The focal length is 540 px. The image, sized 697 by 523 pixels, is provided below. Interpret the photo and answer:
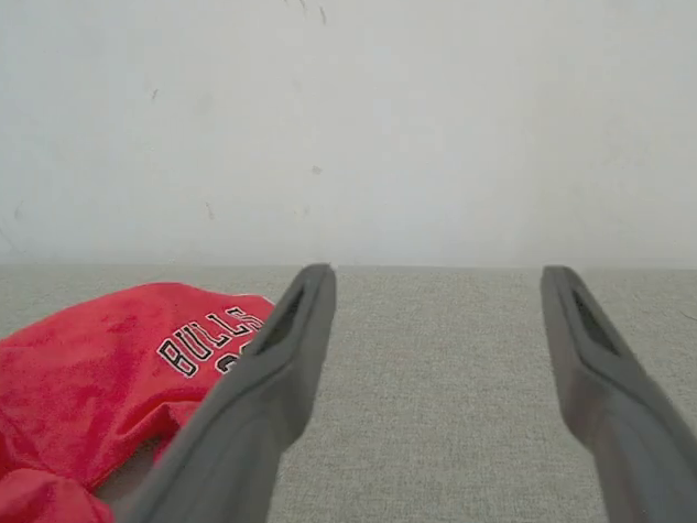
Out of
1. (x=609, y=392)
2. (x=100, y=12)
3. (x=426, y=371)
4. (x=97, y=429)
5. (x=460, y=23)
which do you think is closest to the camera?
(x=609, y=392)

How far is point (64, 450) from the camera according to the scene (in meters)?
0.28

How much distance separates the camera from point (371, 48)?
0.49m

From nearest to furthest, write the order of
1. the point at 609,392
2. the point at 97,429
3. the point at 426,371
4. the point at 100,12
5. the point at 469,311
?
the point at 609,392
the point at 97,429
the point at 426,371
the point at 469,311
the point at 100,12

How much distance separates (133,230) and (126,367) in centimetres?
37.3

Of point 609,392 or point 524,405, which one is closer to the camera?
point 609,392

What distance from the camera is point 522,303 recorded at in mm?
402

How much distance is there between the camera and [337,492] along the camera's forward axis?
0.882 ft

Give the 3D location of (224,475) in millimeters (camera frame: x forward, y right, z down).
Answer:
(74, -15, 27)

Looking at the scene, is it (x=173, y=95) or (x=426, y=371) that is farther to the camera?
(x=173, y=95)

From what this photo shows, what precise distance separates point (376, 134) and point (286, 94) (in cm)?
9.4

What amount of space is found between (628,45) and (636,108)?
0.06m

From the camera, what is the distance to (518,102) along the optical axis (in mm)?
487

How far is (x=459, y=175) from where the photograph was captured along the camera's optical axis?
0.54 meters

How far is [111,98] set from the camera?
0.57m

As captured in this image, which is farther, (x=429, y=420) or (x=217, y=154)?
(x=217, y=154)

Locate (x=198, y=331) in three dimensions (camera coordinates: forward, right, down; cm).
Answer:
(32.6, -8.2, 3.9)

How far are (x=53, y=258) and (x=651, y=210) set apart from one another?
67.6 cm

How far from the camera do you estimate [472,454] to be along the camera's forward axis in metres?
0.28

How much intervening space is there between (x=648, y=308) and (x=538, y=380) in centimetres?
12.9

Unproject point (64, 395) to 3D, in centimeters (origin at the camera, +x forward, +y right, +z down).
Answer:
(29.6, -13.7, 6.5)

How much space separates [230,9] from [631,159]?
1.333 ft

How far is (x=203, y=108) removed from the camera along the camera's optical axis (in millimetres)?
554
